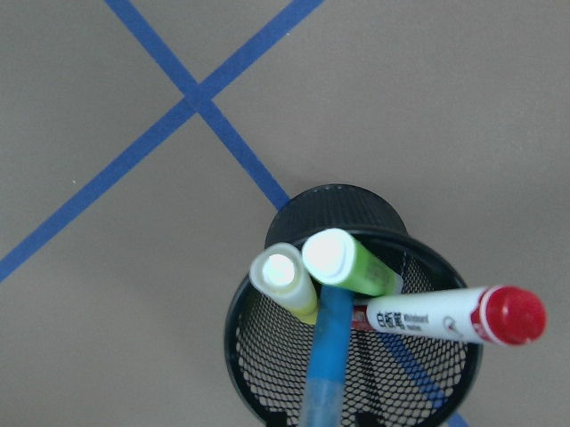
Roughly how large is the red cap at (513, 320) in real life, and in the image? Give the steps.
Physical size ≈ 1.2 cm
Edge pixels: (506, 343), (524, 290)
Size in the image = √((524 - 506)² + (343 - 290)²) = 56 px
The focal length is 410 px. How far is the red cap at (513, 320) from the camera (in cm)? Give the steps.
Distance = focal length · physical size / size in the image = 410 · 1.2 / 56 = 8.8 cm
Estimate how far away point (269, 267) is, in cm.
11.4
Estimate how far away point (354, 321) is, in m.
0.143
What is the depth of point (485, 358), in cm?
24.4
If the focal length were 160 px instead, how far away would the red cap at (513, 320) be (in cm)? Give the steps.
Distance = focal length · physical size / size in the image = 160 · 1.2 / 56 = 3.4 cm
